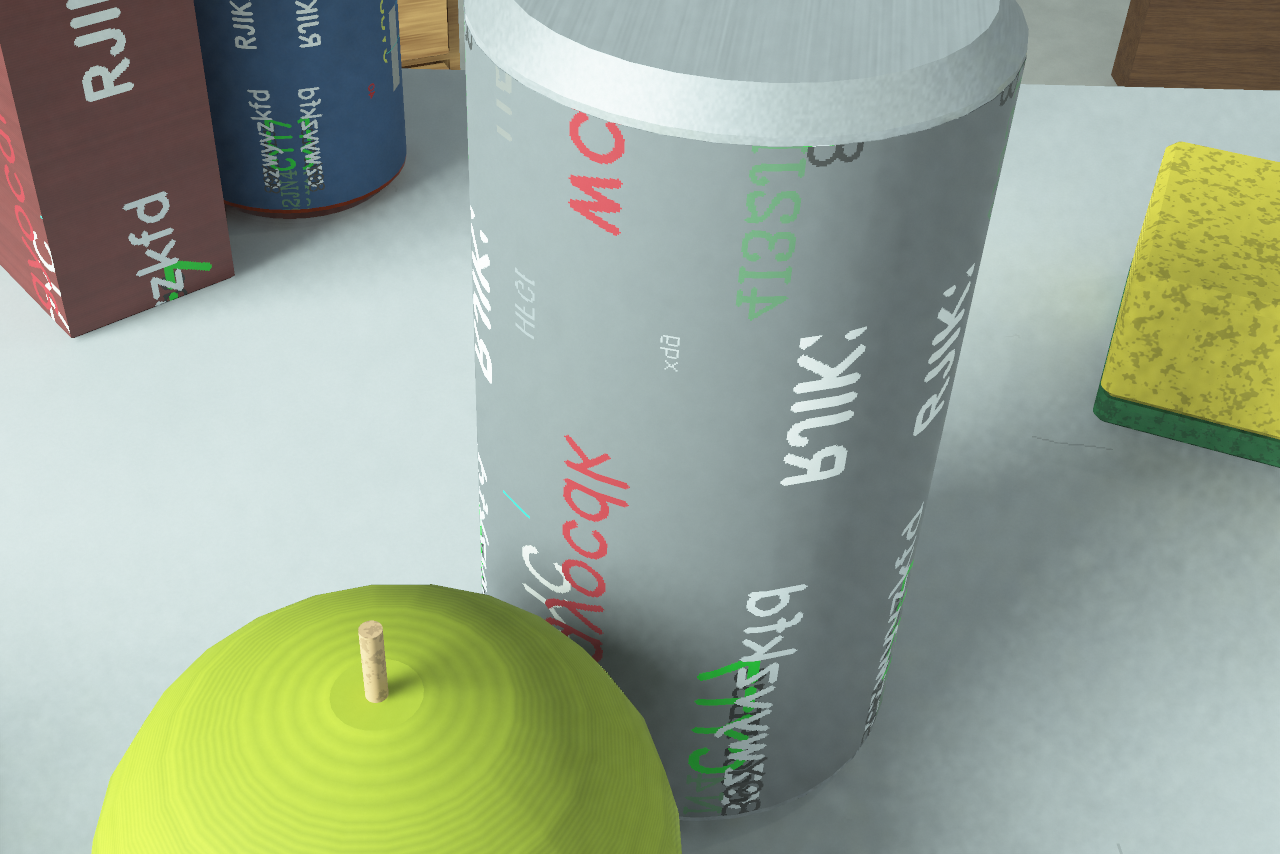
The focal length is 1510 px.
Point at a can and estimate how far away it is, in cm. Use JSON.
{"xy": [726, 345], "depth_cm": 16.8}
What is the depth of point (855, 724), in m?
0.227
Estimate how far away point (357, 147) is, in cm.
34.7
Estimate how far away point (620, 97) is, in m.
0.154
